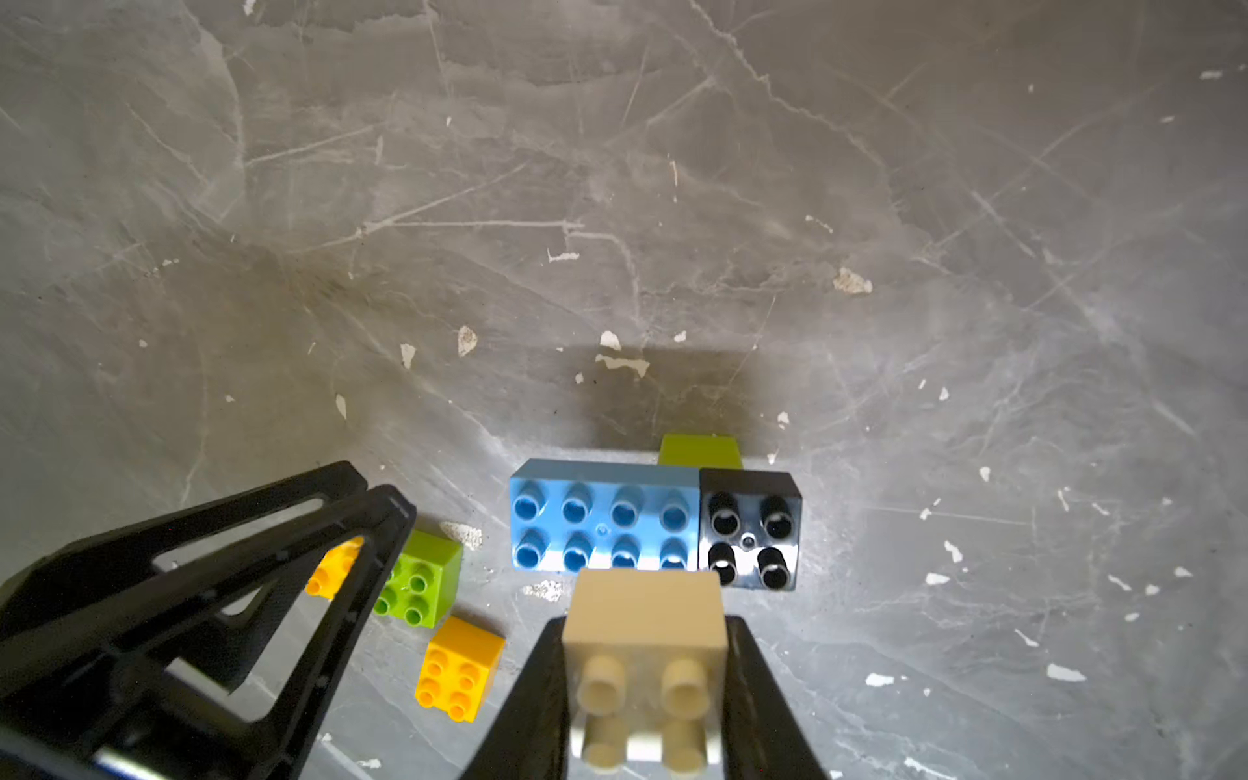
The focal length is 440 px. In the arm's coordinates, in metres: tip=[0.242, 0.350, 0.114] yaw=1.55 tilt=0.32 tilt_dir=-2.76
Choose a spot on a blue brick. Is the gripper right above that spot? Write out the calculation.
Blue brick: at (600, 515)
Going straight down, the gripper lands at: (640, 642)
Offset right in the image ≈ -0.019 m
Offset up in the image ≈ 0.005 m
Image right, in the arm's axes = (cos(yaw), sin(yaw)) = (cos(1.55), sin(1.55)) = (0.021, 1.000)
Image up, in the arm's axes = (-sin(yaw), cos(yaw)) = (-1.000, 0.021)
Move = offset right × image right + offset up × image up = -0.019 × (0.021, 1.000) + 0.005 × (-1.000, 0.021) = (-0.005, -0.019) m
Target = tip + move = (0.242, 0.350) + (-0.005, -0.019) = (0.237, 0.331) m
Length of the move = √((-0.005)² + (-0.019)²) = 0.01965 m
Lined up (within 0.02 m)? 0.01965 < 0.02, so yes
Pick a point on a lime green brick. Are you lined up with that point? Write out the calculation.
Lime green brick: at (418, 594)
Going straight down, the gripper lands at: (640, 642)
Offset right in the image ≈ -0.116 m
Offset up in the image ≈ -0.057 m, ignoring height (the point only appears above the landing spot because of the viewpoint)
Image right, in the arm's axes = (cos(yaw), sin(yaw)) = (cos(1.55), sin(1.55)) = (0.021, 1.000)
Image up, in the arm's axes = (-sin(yaw), cos(yaw)) = (-1.000, 0.021)
Move = offset right × image right + offset up × image up = -0.116 × (0.021, 1.000) + (-0.057) × (-1.000, 0.021) = (0.055, -0.117) m
Target = tip + move = (0.242, 0.350) + (0.055, -0.117) = (0.297, 0.233) m
Length of the move = √(0.055² + (-0.117)²) = 0.129 m
Lined up (within 0.02 m)? 0.129 ≥ 0.02, so no
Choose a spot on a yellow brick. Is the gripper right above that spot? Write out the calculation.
Yellow brick: at (465, 651)
Going straight down, the gripper lands at: (640, 642)
Offset right in the image ≈ -0.096 m
Offset up in the image ≈ -0.085 m
Image right, in the arm's axes = (cos(yaw), sin(yaw)) = (cos(1.55), sin(1.55)) = (0.021, 1.000)
Image up, in the arm's axes = (-sin(yaw), cos(yaw)) = (-1.000, 0.021)
Move = offset right × image right + offset up × image up = -0.096 × (0.021, 1.000) + (-0.085) × (-1.000, 0.021) = (0.083, -0.098) m
Target = tip + move = (0.242, 0.350) + (0.083, -0.098) = (0.325, 0.252) m
Length of the move = √(0.083² + (-0.098)²) = 0.128 m
Lined up (within 0.02 m)? 0.128 ≥ 0.02, so no
